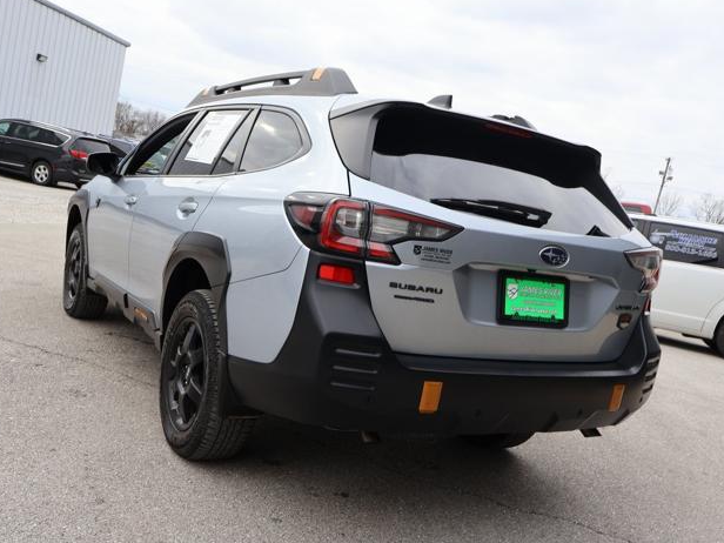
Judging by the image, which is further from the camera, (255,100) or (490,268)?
(255,100)

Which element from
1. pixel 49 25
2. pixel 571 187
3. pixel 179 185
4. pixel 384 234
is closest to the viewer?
pixel 384 234

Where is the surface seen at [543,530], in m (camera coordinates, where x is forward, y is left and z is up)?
(3.19, -0.81, -1.15)

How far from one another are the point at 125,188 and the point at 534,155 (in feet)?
8.95

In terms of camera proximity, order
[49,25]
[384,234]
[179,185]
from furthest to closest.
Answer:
1. [49,25]
2. [179,185]
3. [384,234]

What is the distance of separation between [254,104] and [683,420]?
4.27m

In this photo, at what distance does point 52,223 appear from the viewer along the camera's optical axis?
11.5m

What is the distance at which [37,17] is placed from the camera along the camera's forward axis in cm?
2538

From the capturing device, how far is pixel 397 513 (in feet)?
10.2

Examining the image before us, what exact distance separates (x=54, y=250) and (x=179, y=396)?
627cm

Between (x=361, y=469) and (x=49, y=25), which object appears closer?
(x=361, y=469)

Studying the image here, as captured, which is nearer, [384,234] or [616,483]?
[384,234]

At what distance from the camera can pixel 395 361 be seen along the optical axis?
2.57 m

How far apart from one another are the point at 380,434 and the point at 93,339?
3073 millimetres

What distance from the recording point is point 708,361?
9.50 meters

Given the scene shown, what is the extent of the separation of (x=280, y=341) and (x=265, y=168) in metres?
0.88

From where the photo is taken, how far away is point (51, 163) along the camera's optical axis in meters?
17.5

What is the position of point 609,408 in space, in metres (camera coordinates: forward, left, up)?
(3.04, -1.05, -0.58)

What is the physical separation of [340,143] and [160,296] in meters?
1.50

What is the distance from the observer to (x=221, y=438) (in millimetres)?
3082

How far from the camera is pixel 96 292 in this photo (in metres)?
5.15

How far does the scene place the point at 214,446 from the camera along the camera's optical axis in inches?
122

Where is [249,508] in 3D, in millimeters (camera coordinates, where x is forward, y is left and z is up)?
(2908, 457, -963)
